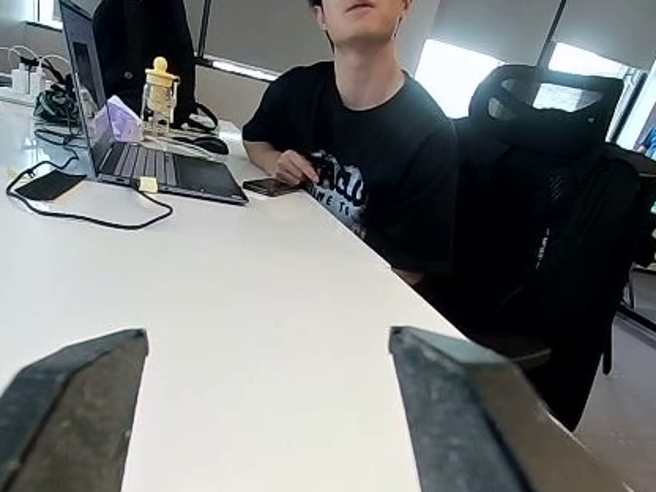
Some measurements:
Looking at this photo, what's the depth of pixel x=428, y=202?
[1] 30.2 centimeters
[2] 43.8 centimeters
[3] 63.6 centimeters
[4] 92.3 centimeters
4

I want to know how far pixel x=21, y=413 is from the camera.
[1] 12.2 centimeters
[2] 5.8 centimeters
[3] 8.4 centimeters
2

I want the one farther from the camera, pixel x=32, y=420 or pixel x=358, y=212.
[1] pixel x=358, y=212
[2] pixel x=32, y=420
1

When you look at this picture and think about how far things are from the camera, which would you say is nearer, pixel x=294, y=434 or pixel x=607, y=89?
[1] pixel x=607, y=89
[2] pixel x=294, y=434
2

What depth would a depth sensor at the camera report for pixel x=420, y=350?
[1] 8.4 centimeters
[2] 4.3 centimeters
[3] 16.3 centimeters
1

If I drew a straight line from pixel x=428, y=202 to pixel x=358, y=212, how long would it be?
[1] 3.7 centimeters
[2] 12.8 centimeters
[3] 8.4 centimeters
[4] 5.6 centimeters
2

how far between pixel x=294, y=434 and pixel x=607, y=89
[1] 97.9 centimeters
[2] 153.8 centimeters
1

